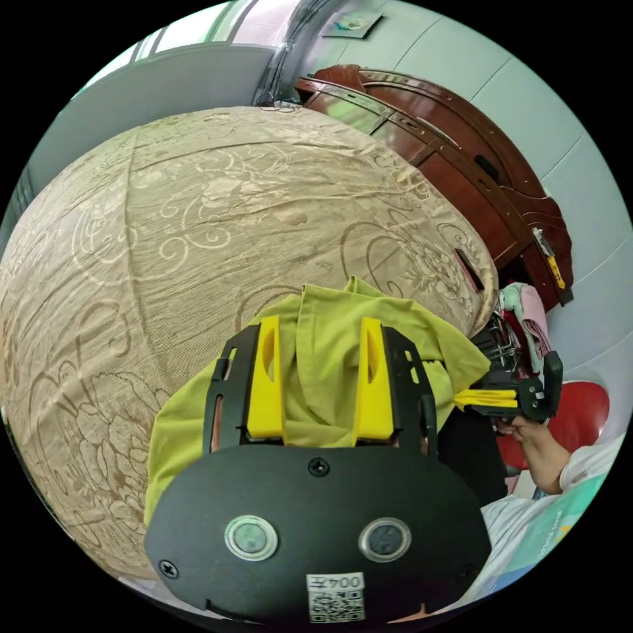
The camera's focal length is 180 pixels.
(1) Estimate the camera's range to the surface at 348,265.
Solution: 40.3 cm
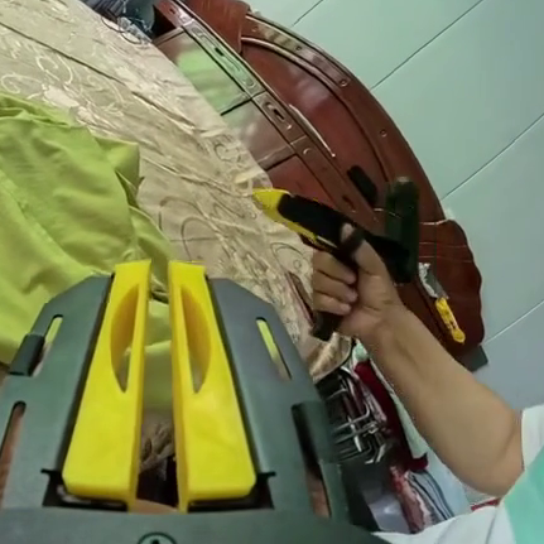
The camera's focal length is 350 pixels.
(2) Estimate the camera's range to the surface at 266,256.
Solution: 131.7 cm
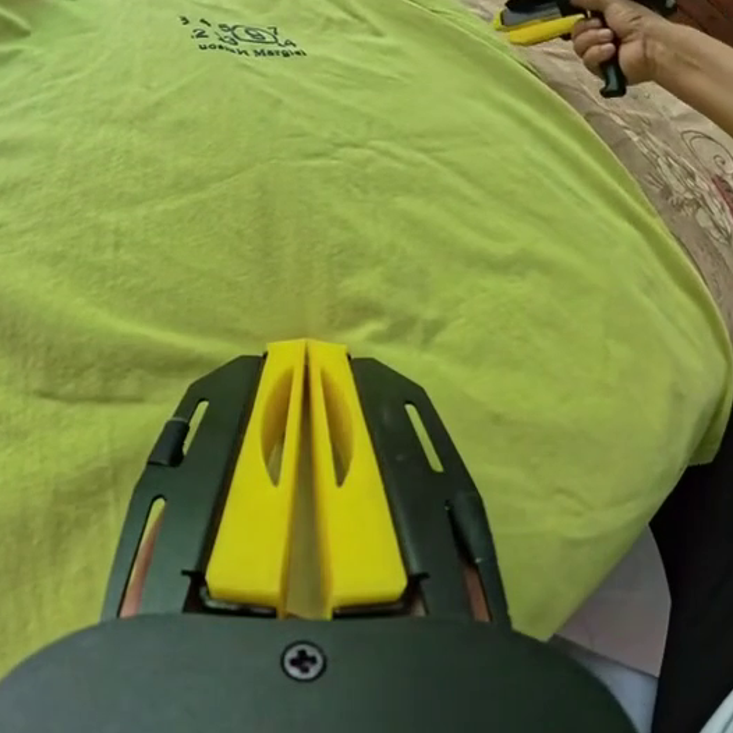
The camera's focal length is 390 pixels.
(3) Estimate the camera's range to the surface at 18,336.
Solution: 16.0 cm
